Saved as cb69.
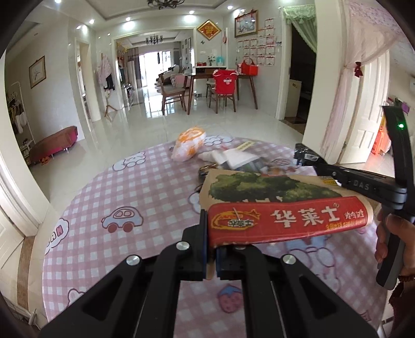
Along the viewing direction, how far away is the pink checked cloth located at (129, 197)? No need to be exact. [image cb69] 0.2 m
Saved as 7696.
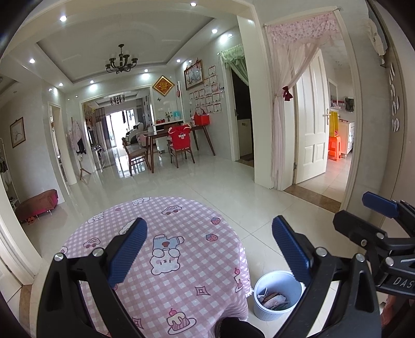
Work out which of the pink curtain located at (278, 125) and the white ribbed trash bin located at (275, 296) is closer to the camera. The white ribbed trash bin
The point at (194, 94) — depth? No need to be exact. 3.5 m
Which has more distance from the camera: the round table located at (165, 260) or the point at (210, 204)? The point at (210, 204)
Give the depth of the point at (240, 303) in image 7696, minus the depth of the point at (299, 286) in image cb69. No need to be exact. 0.2 m
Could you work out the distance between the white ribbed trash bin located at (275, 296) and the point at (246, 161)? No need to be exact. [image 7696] 2.6 m
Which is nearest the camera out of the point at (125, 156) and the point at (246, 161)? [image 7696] The point at (246, 161)
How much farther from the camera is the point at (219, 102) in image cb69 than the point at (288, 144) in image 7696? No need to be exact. 1.5 m
